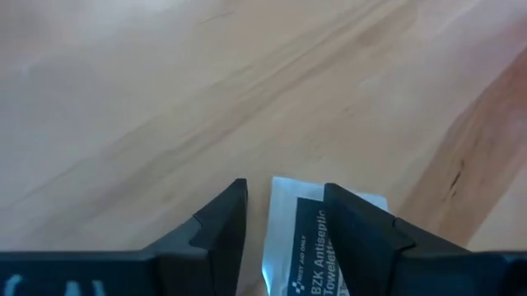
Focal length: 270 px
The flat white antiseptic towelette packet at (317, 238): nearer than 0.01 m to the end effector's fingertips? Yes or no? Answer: no
